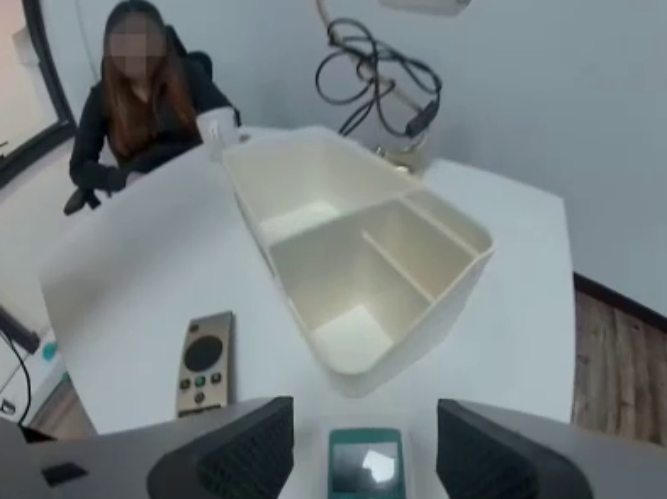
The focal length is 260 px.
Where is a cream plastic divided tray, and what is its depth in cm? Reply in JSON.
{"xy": [377, 267], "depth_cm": 17.9}
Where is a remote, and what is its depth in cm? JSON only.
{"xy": [207, 345], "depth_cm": 19.3}
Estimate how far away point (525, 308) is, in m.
0.233
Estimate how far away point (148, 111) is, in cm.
60.8
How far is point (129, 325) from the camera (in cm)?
22.2
